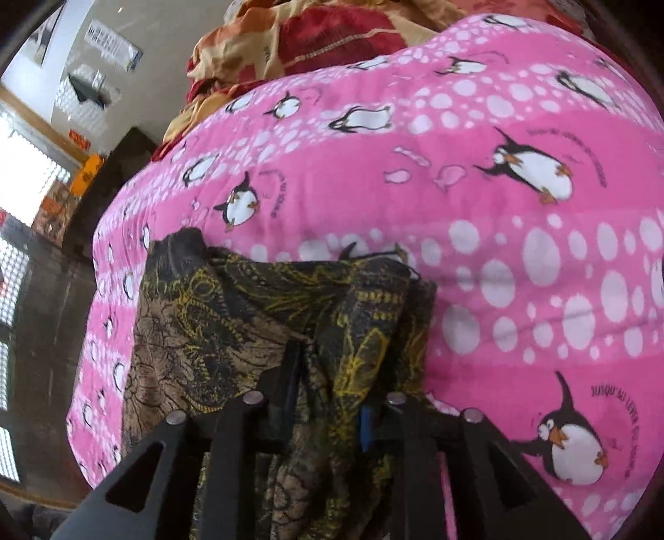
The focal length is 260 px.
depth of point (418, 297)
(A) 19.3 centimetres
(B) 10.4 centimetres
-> (B) 10.4 centimetres
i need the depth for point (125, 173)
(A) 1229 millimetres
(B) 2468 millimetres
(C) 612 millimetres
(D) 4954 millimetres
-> (A) 1229 millimetres
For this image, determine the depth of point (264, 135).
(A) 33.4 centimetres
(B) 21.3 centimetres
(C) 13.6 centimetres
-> (B) 21.3 centimetres
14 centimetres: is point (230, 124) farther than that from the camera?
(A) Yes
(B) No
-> (A) Yes
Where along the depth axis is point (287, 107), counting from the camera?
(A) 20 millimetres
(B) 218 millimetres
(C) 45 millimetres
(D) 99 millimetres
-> (B) 218 millimetres
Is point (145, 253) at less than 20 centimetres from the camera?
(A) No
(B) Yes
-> (A) No
